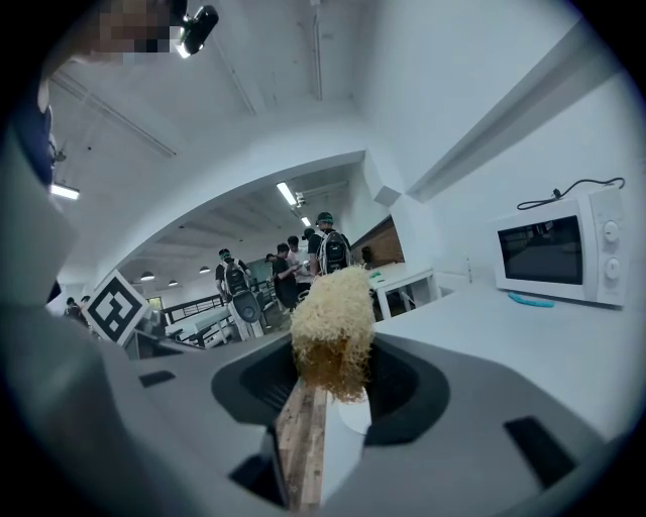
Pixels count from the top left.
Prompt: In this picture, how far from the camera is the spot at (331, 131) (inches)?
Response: Roughly 59.3 in.

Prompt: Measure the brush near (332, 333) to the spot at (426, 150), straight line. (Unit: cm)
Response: 135.7 cm or so.

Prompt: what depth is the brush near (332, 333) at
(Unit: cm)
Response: Roughly 8.4 cm.

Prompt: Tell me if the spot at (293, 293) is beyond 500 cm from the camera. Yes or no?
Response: No

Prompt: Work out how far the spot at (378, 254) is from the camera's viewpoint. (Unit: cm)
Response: It's 333.2 cm away.

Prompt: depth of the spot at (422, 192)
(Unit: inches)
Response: I'd say 50.4 in.

